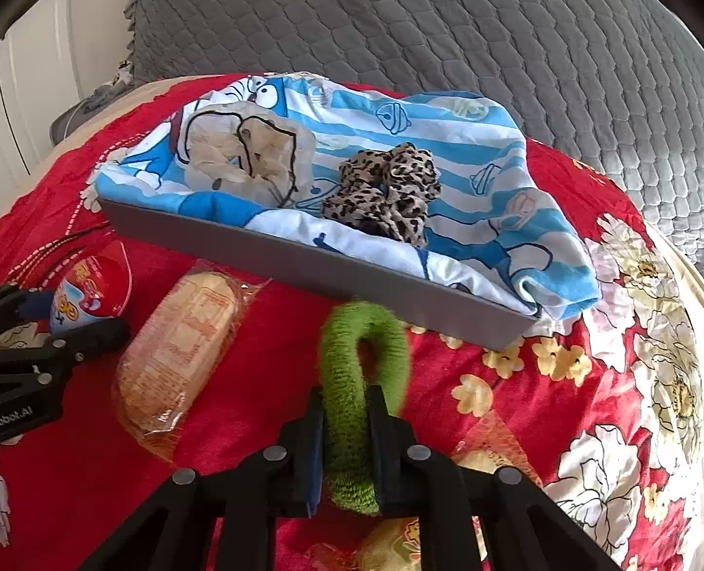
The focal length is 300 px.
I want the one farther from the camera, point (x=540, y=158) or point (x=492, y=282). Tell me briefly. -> Farther: point (x=540, y=158)
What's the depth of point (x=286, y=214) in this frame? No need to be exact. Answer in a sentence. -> It's roughly 0.14 metres from the lens.
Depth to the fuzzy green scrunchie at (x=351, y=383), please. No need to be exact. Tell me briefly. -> 0.10 metres or so.
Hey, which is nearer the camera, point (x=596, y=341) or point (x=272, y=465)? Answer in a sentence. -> It looks like point (x=272, y=465) is nearer.
